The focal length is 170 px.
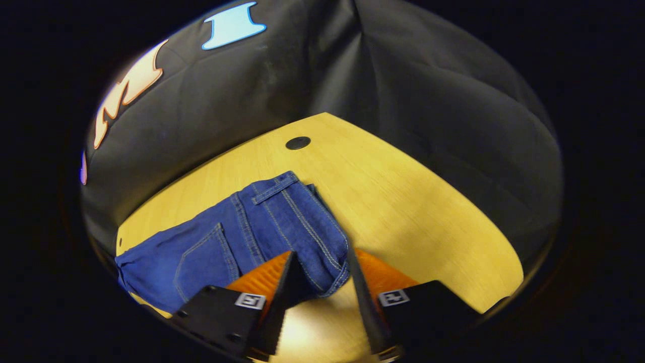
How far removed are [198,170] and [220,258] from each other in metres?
0.295

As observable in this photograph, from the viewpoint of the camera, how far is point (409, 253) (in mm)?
149

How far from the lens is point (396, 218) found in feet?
0.611

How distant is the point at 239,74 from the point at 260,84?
6.5cm

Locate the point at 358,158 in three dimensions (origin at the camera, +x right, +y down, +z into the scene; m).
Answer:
(0.065, -0.057, 0.286)

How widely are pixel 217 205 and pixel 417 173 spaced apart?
34.2 cm

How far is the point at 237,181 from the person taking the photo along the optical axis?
0.267 m

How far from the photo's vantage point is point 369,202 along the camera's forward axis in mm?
209

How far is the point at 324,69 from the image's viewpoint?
1.193 feet

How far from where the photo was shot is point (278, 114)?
0.390m

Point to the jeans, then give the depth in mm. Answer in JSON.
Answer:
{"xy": [242, 237], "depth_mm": 178}

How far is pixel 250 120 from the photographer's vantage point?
34.3 centimetres

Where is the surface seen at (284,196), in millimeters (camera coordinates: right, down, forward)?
(-53, 18, 217)

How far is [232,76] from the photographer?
0.228 m

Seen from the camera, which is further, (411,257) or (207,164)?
(207,164)

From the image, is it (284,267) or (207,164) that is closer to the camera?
(284,267)

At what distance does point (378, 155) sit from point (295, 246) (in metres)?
0.233

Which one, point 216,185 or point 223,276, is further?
point 216,185
